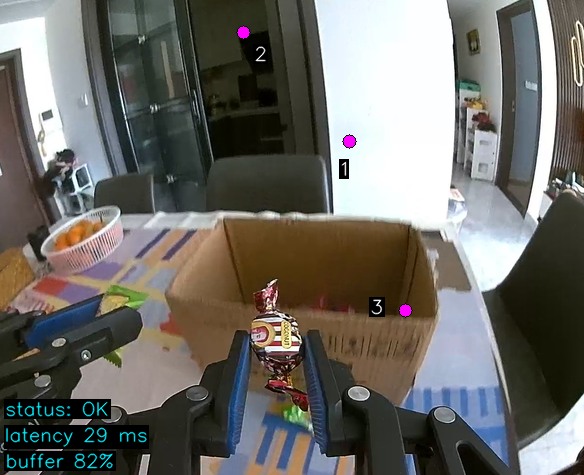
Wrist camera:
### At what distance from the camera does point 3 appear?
Approximately 0.316 meters

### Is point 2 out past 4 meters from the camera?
No

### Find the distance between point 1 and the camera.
Approximately 1.294 meters

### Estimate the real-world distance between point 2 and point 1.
Approximately 2.715 meters

